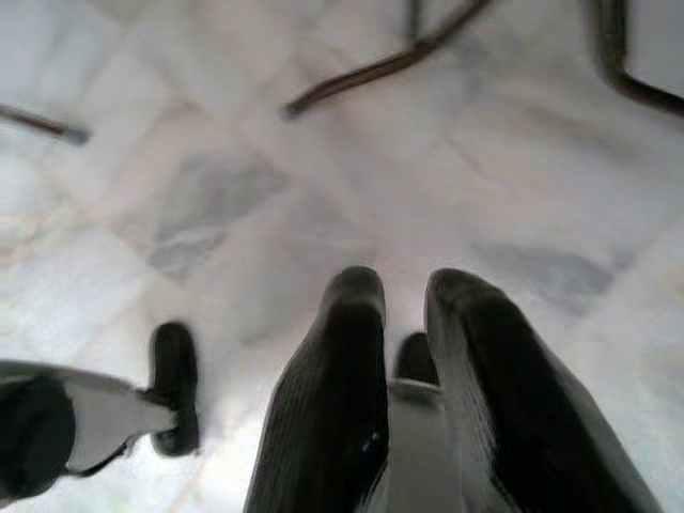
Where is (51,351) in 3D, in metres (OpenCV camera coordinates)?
(-0.463, 0.159, 0.681)

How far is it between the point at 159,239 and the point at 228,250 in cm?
11.6

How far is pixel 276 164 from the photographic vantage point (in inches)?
27.16

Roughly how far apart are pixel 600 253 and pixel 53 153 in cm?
90.6

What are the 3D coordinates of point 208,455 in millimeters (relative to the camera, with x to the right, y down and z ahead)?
(-196, 299, 625)

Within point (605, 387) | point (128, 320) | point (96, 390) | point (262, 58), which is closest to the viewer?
point (96, 390)

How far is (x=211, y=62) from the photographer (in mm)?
798

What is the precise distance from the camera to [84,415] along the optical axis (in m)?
0.372

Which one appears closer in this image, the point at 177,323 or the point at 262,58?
the point at 177,323

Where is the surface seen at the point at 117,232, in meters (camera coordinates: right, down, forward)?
(-0.368, -0.030, 0.698)

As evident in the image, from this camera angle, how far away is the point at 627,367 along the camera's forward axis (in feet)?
1.901

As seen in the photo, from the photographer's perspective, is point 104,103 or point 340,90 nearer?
point 340,90

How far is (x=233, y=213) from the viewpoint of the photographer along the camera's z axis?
679 millimetres

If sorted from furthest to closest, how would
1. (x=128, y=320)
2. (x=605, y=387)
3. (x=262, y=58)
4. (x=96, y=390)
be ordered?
1. (x=262, y=58)
2. (x=128, y=320)
3. (x=605, y=387)
4. (x=96, y=390)

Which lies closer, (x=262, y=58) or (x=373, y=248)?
(x=373, y=248)

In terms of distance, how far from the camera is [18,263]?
71.0 centimetres

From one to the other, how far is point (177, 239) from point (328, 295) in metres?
0.653

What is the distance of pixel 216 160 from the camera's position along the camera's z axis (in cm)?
70.5

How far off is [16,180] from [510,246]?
83.0 cm

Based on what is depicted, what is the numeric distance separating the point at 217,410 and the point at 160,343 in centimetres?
13.0

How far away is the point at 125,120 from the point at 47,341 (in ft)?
1.303

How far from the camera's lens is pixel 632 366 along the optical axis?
1.900 feet

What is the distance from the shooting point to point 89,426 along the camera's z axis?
0.378 m
